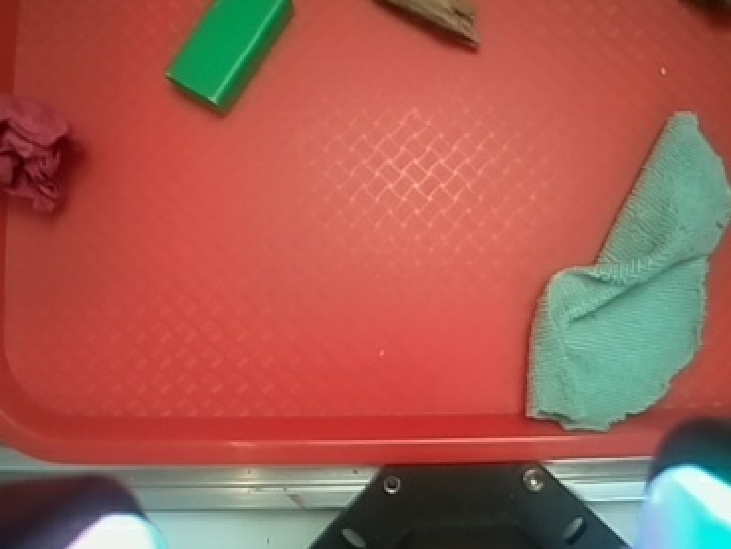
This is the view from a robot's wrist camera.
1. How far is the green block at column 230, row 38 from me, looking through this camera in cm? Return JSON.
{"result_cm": 29.5}
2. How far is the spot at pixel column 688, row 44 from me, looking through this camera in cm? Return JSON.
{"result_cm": 29.2}
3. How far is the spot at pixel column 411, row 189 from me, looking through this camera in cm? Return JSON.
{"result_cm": 29.4}
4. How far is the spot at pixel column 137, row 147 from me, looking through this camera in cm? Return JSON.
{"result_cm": 30.3}
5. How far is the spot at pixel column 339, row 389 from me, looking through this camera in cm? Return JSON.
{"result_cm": 28.8}
